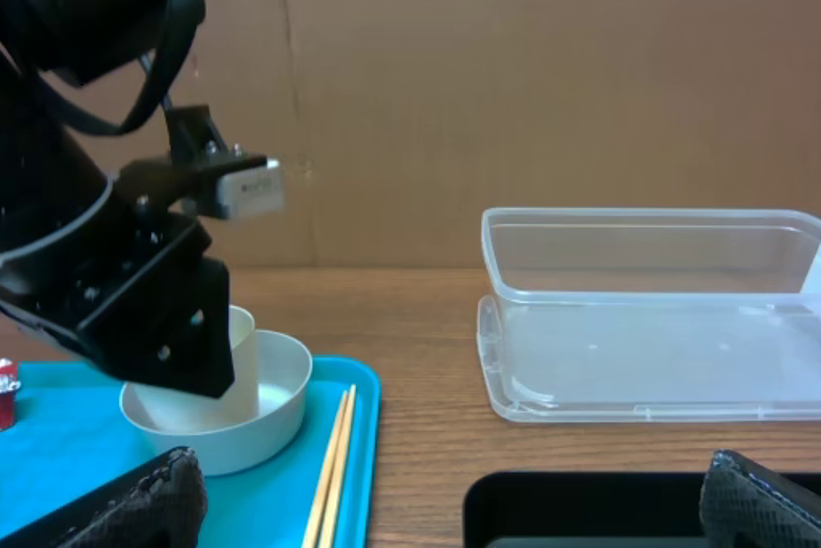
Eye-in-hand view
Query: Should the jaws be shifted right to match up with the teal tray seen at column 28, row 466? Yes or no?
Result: no
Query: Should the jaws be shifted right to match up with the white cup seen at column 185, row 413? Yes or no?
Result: no
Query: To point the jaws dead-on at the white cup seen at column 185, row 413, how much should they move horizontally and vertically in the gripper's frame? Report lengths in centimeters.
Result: left 15.8 and down 12.6
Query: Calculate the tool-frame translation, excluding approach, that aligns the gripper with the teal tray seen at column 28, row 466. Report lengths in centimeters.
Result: left 27.9 and down 17.8
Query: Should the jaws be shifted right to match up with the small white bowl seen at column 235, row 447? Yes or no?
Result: no
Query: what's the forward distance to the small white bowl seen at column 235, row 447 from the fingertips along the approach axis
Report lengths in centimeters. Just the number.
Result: 17.8
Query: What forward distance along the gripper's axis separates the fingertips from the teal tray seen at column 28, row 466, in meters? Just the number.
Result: 0.185
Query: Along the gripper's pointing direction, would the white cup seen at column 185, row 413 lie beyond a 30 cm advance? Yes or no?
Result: no
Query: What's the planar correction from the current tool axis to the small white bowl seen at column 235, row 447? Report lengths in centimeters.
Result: left 13.4 and down 15.4
